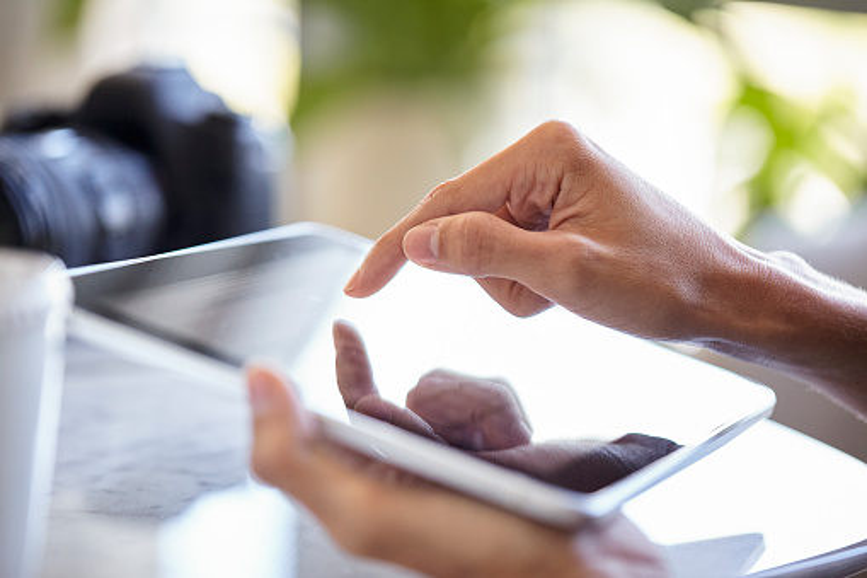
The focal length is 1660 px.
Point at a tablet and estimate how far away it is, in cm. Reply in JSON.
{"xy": [402, 346], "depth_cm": 58.9}
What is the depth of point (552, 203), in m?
0.629
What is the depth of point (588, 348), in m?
0.619
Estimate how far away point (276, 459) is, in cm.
48.2
